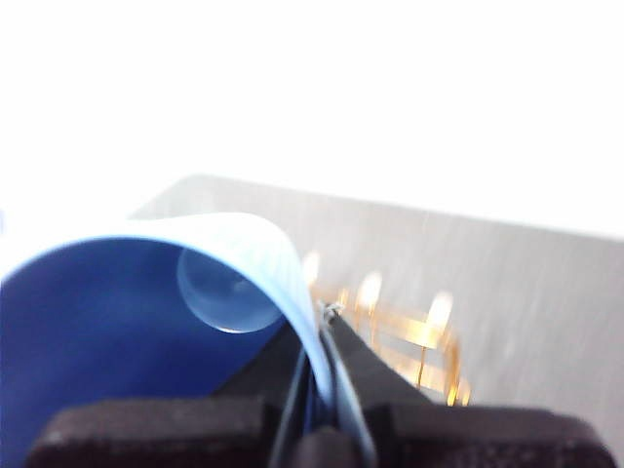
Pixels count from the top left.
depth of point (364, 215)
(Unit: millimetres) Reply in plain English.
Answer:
Point (364, 215) is at a depth of 821 mm.
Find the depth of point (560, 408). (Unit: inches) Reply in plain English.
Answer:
In camera coordinates, point (560, 408) has a depth of 19.4 in.
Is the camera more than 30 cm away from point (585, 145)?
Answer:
Yes
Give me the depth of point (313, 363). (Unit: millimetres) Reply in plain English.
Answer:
The estimated depth of point (313, 363) from the camera is 98 mm.
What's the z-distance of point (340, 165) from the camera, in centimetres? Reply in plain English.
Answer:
The estimated depth of point (340, 165) from the camera is 87.3 cm.
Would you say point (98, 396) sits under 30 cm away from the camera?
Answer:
Yes
